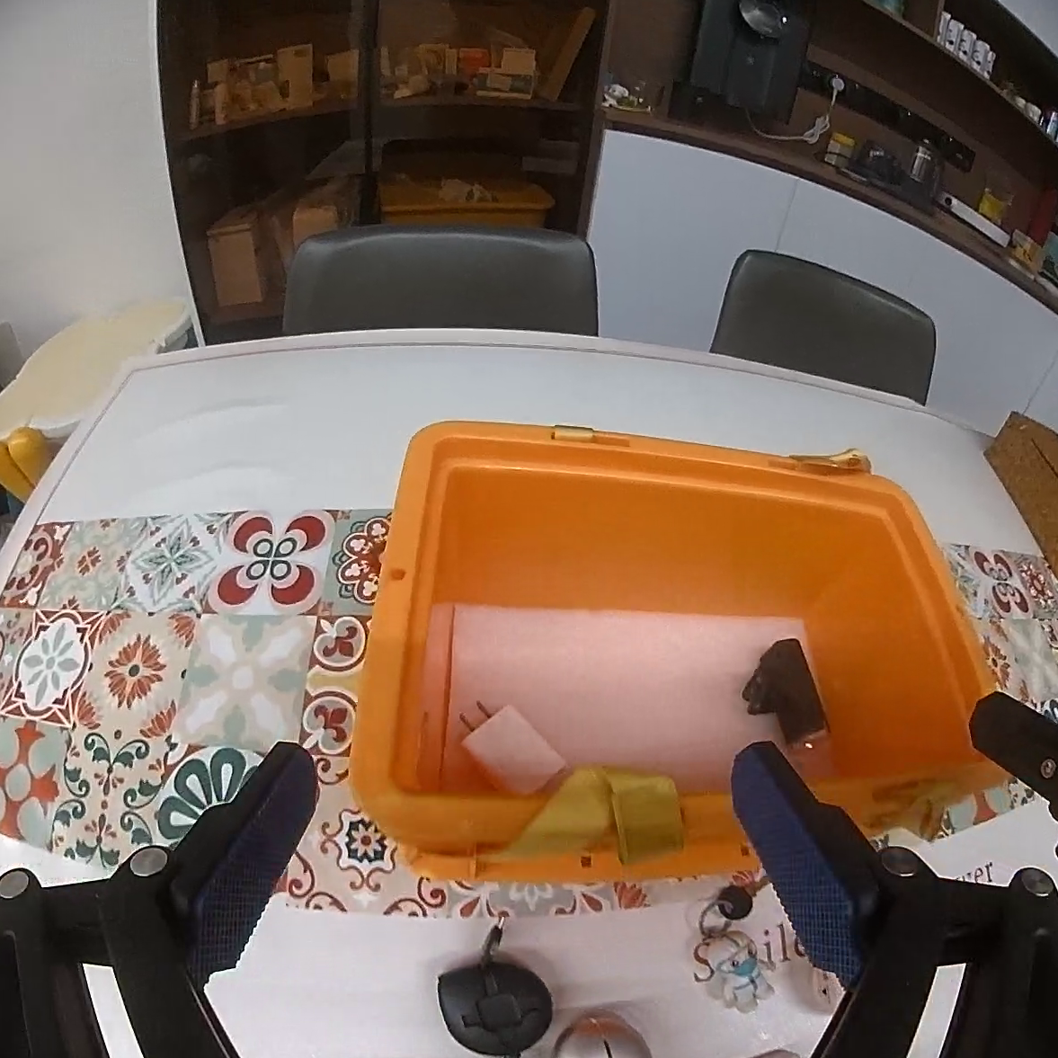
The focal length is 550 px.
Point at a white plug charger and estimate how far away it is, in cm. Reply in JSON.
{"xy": [513, 751], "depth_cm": 28.6}
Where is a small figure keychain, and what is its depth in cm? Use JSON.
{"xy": [738, 962], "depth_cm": 23.4}
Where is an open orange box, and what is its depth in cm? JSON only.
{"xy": [873, 562], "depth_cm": 29.4}
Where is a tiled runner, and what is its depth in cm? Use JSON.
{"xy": [109, 670], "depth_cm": 31.7}
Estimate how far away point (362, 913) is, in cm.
25.7
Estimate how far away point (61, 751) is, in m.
0.276
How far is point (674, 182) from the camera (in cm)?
77.3
